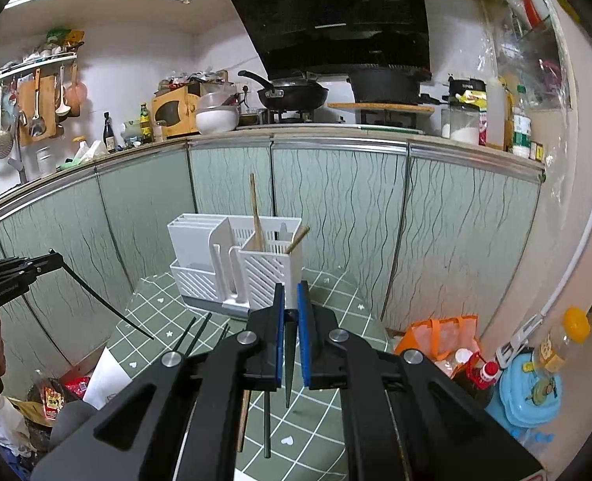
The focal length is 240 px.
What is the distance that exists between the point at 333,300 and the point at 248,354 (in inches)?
17.08

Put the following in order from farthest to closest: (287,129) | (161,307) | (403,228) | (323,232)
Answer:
1. (323,232)
2. (287,129)
3. (403,228)
4. (161,307)

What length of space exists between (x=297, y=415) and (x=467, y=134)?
75.4 centimetres

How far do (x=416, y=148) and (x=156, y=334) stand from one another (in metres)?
0.75

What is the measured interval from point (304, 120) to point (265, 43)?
516 millimetres

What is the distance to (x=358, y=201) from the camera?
0.71 meters

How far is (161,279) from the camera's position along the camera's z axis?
20.98 inches

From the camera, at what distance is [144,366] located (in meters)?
0.32

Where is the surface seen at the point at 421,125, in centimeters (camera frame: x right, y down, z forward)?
(59.4, -53.3, 92.4)

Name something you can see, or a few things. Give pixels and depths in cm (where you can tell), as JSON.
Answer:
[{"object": "orange bag", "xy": [440, 335], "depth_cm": 56.7}, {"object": "blue container", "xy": [530, 394]}]

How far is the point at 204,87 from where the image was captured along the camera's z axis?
3.348 feet

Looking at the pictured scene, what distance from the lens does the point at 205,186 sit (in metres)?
0.99

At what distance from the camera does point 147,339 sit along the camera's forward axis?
371 millimetres

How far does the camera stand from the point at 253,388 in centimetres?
6.7

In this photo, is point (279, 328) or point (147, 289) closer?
point (279, 328)

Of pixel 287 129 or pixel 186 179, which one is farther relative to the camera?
pixel 186 179

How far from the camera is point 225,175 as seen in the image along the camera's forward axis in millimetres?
910

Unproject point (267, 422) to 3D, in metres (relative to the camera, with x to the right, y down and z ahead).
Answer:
(-0.036, 0.249, 0.259)
